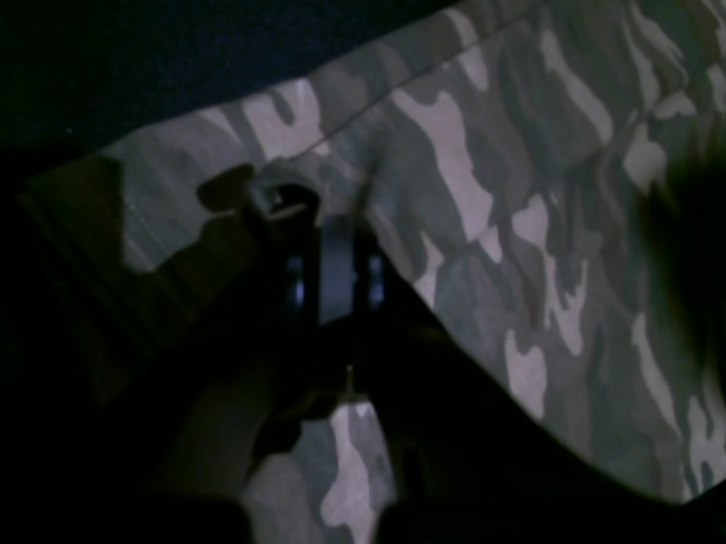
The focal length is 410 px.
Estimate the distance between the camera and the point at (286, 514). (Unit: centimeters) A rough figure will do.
14 cm.
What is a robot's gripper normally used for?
It is used to grasp, hold and move objects.
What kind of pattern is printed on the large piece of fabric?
A camouflage pattern
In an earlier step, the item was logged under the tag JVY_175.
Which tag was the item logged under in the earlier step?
JVY_175
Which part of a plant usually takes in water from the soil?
The roots
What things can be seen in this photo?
A patterned fabric garment lies on a dark surface, with the dark shape of a gripper in front of it.
